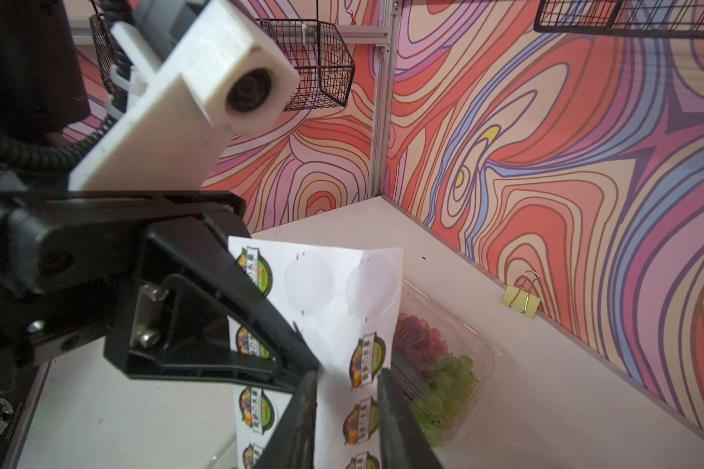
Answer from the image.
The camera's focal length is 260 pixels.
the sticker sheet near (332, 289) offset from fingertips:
Left by 1 centimetre; up by 3 centimetres; forward by 2 centimetres
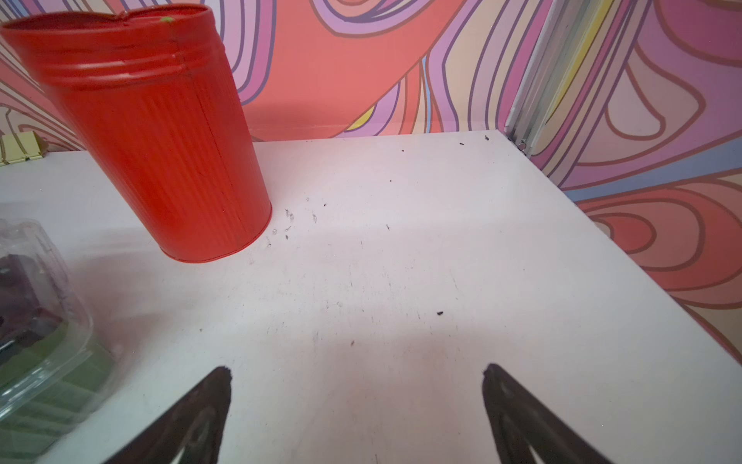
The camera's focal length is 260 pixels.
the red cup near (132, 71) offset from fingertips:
Left by 12 centimetres; up by 10 centimetres; forward by 10 centimetres
